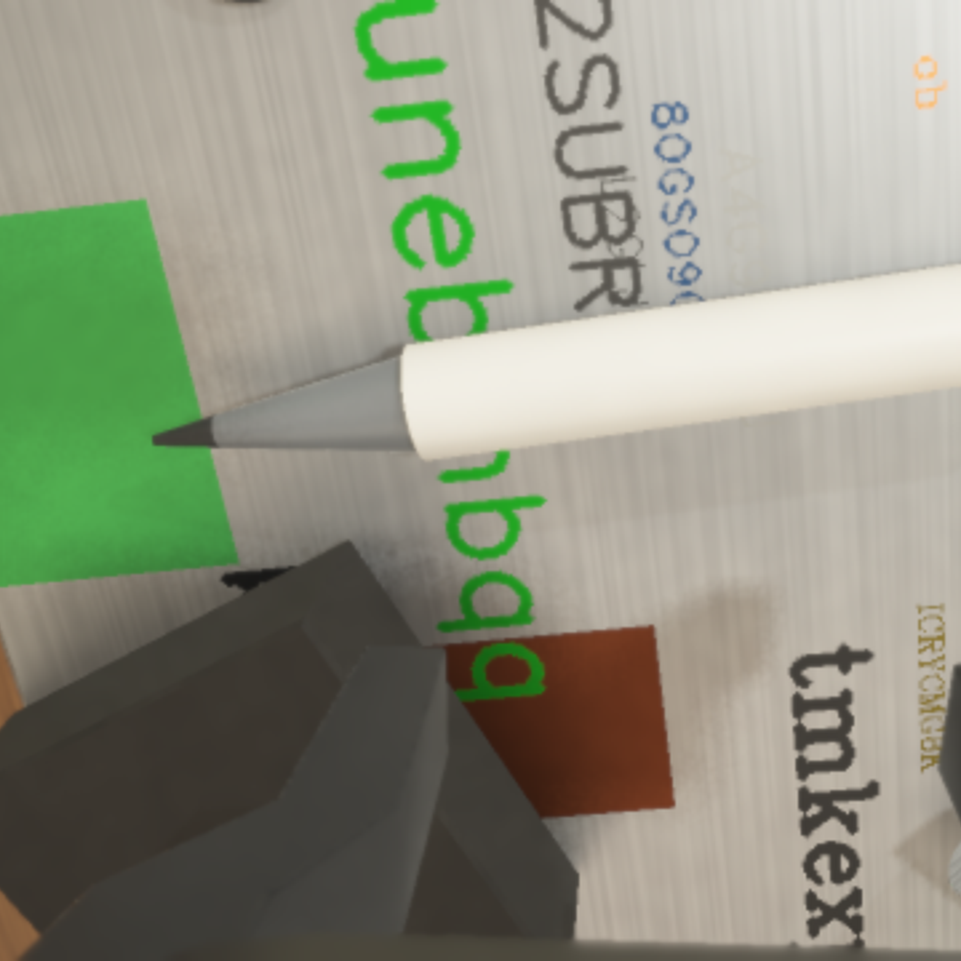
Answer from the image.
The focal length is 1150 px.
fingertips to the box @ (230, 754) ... 0.066 m
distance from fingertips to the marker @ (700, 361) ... 0.043 m
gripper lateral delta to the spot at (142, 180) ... 0.070 m left
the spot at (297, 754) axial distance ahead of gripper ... 0.021 m
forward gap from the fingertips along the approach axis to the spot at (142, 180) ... 0.046 m
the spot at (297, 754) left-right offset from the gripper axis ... 0.051 m left
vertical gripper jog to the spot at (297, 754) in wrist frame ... 0.020 m down
